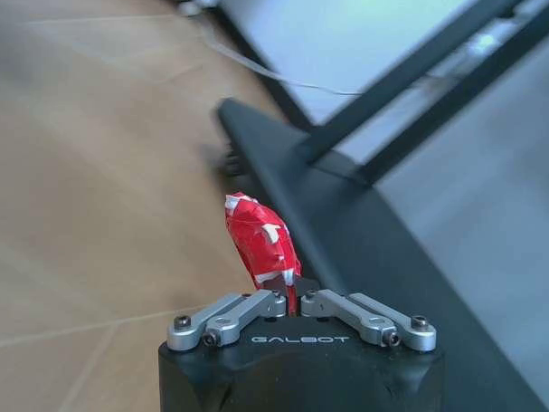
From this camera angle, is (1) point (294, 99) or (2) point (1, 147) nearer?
(2) point (1, 147)

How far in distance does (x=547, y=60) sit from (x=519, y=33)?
0.139 meters

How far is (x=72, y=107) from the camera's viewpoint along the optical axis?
1.282ft

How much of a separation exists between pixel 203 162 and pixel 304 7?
69.3cm

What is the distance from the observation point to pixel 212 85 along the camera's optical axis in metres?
0.759

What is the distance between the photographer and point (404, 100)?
2.585 feet

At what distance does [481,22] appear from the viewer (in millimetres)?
461

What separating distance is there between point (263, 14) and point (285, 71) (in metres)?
0.218

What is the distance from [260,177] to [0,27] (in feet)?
1.111

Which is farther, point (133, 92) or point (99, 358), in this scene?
point (133, 92)

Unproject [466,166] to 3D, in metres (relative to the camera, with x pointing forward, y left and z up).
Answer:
(0.705, -0.381, 0.079)

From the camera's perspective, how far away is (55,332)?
0.752ft

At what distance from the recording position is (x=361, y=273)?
0.415m

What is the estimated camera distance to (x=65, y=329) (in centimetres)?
23.5

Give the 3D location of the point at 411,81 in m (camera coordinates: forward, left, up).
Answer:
(0.495, -0.192, 0.175)

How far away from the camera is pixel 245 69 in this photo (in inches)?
41.07

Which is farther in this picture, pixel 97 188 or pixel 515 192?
pixel 515 192

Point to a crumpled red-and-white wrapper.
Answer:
(261, 241)
